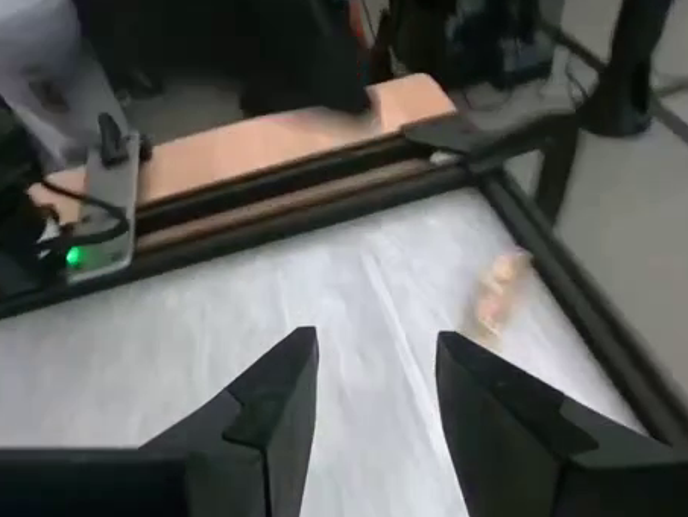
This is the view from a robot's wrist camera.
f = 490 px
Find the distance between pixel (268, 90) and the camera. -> The distance from the camera to pixel (268, 90) is 15.9cm.
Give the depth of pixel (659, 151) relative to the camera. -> The z-distance from the camera to pixel (659, 151) is 166.9cm.
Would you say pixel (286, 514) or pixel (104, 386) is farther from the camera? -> Between pixel (286, 514) and pixel (104, 386), the more distant from the lens is pixel (104, 386).
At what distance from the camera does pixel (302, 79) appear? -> Pixel (302, 79) appears at a camera distance of 15.8cm.
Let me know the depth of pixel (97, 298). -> From the viewpoint of this photo, pixel (97, 298) is 39.1cm away.
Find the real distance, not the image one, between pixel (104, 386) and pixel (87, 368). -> Pixel (87, 368) lies at a distance from pixel (104, 386) of about 2.4cm.
